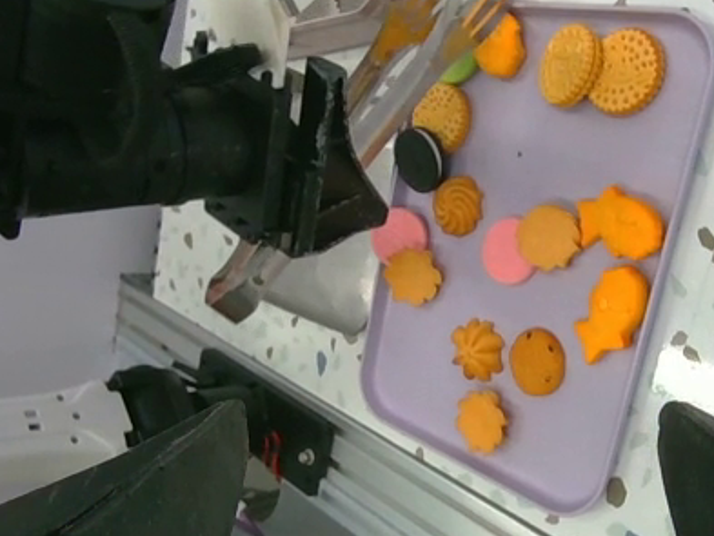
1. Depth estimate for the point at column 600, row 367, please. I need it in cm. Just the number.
41.6
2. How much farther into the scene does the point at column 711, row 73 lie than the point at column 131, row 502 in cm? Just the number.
26.9
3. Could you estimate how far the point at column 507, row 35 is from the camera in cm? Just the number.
45.6
